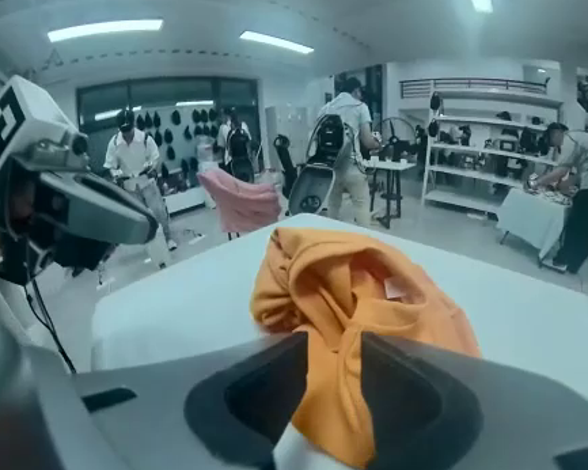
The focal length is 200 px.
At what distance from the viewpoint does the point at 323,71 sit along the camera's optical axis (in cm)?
387.0

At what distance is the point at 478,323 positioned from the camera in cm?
19.9

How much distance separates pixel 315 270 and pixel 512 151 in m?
3.484

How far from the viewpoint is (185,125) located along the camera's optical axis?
3.638m

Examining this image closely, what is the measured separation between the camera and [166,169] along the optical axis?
365.8cm

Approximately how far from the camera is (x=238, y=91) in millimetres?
4002

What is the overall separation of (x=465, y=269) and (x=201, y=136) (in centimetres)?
418.2

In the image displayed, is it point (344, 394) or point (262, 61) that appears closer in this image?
point (344, 394)

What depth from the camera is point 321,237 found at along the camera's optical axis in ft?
0.684

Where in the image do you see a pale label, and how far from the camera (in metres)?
(397,290), 0.155 metres

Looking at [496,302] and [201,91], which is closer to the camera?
[496,302]

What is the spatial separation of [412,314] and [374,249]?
0.215ft

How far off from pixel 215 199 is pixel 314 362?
1.852 metres

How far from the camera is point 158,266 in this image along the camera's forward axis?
2.008m

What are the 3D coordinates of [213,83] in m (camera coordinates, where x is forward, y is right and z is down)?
(3.680, -1.774, -3.100)

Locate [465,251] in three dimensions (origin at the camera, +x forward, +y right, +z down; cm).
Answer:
(160.7, 169.2, 17.4)

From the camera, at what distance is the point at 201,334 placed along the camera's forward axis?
0.875ft

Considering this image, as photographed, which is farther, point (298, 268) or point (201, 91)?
point (201, 91)
